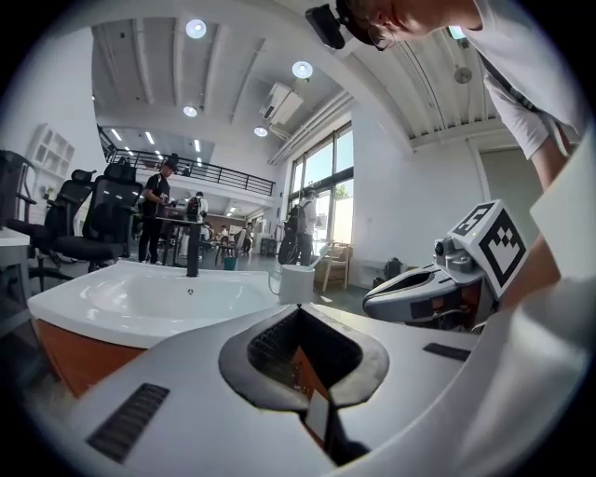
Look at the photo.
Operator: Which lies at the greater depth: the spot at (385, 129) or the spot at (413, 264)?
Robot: the spot at (413, 264)
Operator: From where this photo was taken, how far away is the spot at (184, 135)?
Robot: 455 cm
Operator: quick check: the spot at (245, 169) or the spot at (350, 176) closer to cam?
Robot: the spot at (350, 176)
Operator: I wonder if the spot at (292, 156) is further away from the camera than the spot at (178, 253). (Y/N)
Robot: Y
